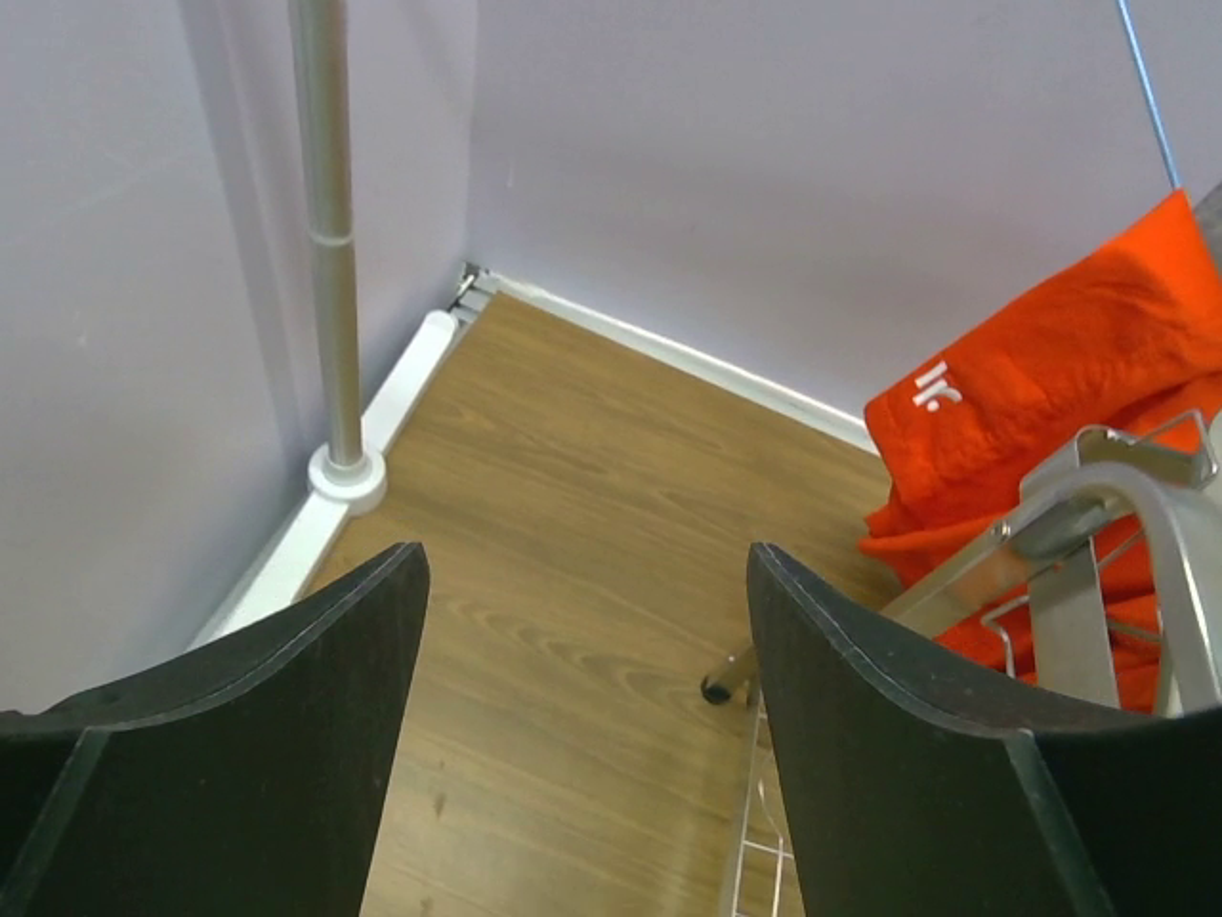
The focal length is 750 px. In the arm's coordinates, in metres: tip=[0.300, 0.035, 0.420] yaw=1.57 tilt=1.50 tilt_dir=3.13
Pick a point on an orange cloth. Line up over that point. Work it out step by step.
Orange cloth: at (1114, 344)
Where the gripper would land: (462, 864)
Error right in the image ≈ 0.299 m
Error up in the image ≈ 0.214 m
Image right, in the arm's axes = (cos(yaw), sin(yaw)) = (cos(1.57), sin(1.57)) = (0.001, 1.000)
Image up, in the arm's axes = (-sin(yaw), cos(yaw)) = (-1.000, 0.001)
Move = error right × image right + error up × image up = 0.299 × (0.001, 1.000) + 0.214 × (-1.000, 0.001) = (-0.214, 0.299) m
Target = tip + move = (0.300, 0.035) + (-0.214, 0.299) = (0.086, 0.334) m
Length of the move = √((-0.214)² + 0.299²) = 0.368 m
Lined up before moving (within 0.02 m)? 0.368 ≥ 0.02, so no
